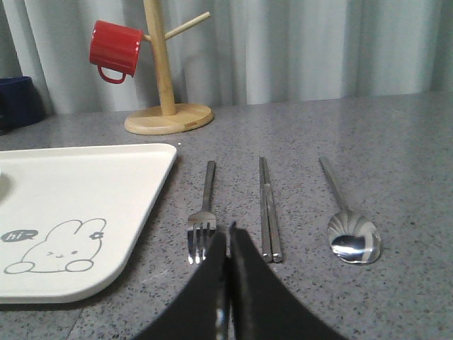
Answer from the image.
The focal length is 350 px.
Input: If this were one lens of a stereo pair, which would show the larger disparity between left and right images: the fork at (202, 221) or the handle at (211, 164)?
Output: the fork
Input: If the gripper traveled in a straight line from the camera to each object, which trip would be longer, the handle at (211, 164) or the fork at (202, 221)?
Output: the handle
